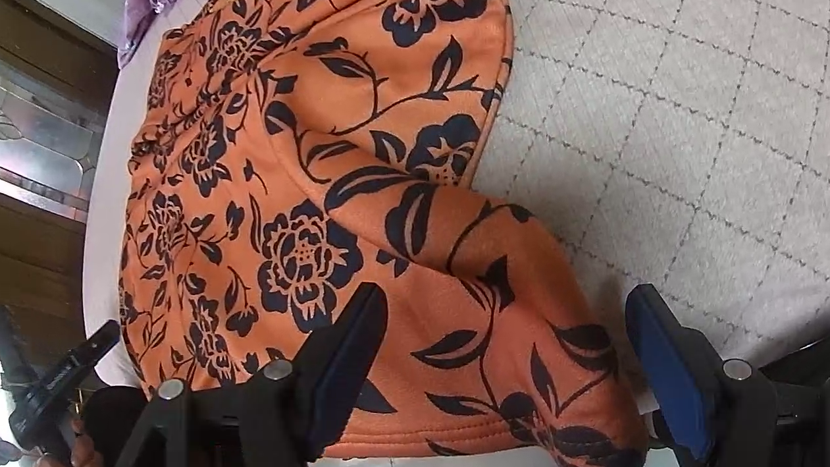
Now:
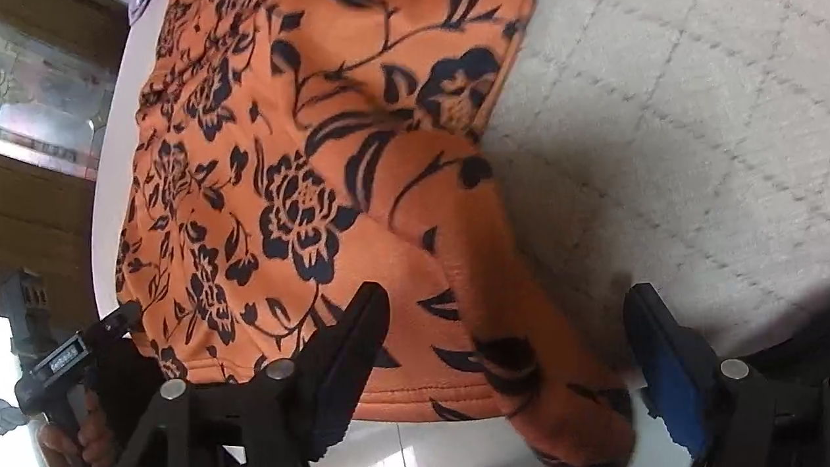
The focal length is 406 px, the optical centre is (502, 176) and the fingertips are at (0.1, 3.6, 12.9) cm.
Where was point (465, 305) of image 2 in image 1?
[458, 353]
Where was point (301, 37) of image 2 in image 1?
[294, 100]
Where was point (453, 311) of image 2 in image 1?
[445, 361]
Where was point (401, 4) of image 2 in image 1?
[388, 73]
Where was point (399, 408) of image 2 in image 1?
[396, 447]
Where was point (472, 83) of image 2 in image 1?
[456, 149]
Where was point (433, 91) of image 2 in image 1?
[419, 158]
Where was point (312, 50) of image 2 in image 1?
[306, 113]
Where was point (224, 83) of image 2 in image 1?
[218, 141]
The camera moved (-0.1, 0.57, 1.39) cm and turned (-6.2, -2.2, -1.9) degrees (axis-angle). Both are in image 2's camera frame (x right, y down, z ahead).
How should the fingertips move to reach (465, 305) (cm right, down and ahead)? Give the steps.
Same point in image 1: (458, 353)
Lens distortion: small
Corrected for the turn = (458, 353) rotated by (6.2, 2.2, 1.9) degrees = (470, 301)
Parallax in x = 470 - 465 = 5 px, too small to triangulate
Depth: about 11.6 cm
Right of the camera = (x - centre x) * depth / focal length = (465 - 502) * 11.6 / 406 = -1.1 cm
Down from the camera = (y - centre y) * depth / focal length = (305 - 176) * 11.6 / 406 = 3.7 cm
From the fingertips = (right, down, depth) - fingertips = (-1.1, 3.7, 11.6) - (0.1, 3.6, 12.9) = (-1.2, 0.1, -1.3) cm
Between the fingers? yes
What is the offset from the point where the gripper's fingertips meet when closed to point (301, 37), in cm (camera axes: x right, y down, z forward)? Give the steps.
Same point in image 1: (294, 100)
Lens distortion: too large to triangulate
Depth: about 15.4 cm
Right of the camera: about -8.8 cm
Down from the camera: about -6.1 cm
From the fingertips = (right, down, depth) - fingertips = (-8.8, -6.1, 15.4) - (0.1, 3.6, 12.9) = (-8.9, -9.7, 2.5) cm
Between the fingers? no
